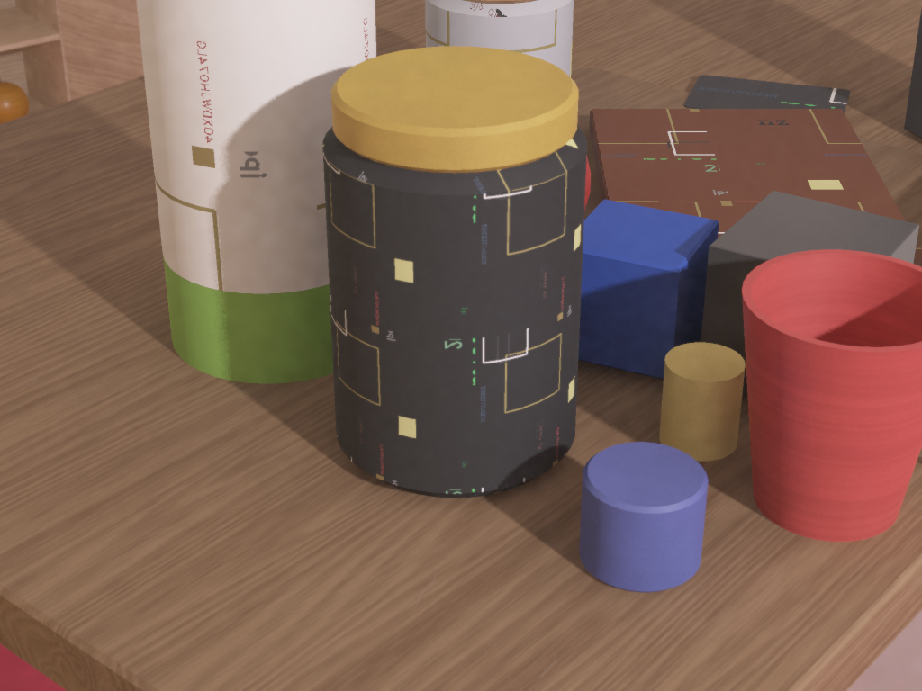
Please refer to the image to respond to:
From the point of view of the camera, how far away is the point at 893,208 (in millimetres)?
731

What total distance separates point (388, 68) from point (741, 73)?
0.45 meters

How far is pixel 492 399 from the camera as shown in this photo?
0.53 metres

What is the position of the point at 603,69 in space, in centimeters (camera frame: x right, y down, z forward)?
(8.5, -16.4, 93.9)

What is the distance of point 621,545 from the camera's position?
0.50m

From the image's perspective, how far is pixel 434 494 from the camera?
0.55 metres

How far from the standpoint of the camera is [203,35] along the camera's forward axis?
55.4 centimetres

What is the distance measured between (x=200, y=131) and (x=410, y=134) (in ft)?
0.39

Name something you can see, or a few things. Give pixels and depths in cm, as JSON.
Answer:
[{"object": "jar", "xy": [455, 266], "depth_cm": 50.3}]

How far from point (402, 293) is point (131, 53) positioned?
1840 mm

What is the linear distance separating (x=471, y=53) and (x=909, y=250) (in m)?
0.19

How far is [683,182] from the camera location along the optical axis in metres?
0.76

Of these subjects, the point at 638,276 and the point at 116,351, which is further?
the point at 116,351

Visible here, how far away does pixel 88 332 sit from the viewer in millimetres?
658

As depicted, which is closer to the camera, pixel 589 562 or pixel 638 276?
pixel 589 562

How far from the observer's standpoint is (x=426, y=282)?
50.7cm

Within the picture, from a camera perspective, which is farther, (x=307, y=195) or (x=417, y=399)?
(x=307, y=195)

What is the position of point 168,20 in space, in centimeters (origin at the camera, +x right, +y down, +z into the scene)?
(-10.3, -11.5, 55.9)
